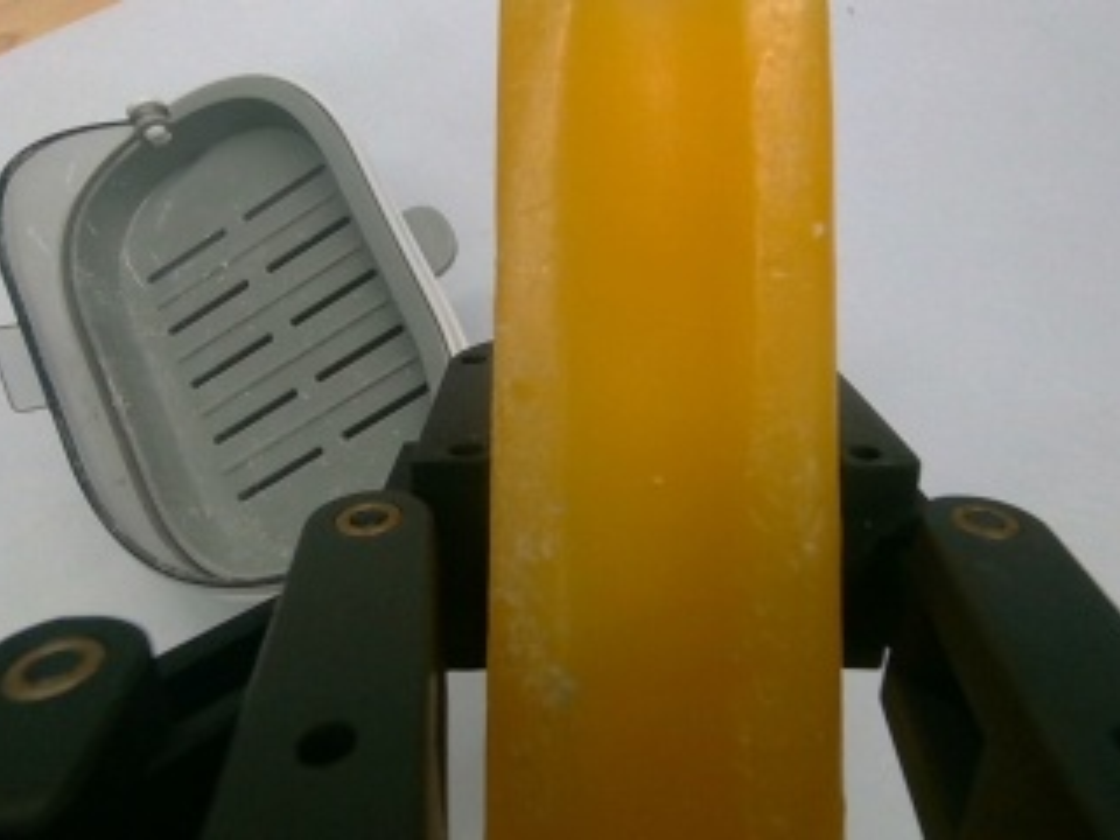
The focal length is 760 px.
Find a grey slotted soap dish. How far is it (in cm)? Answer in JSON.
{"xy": [218, 323], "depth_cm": 19.2}
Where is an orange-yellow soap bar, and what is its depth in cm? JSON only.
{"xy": [659, 421], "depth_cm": 7.2}
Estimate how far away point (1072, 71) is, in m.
0.264
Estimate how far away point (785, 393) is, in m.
0.073
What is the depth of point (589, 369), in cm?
7.3
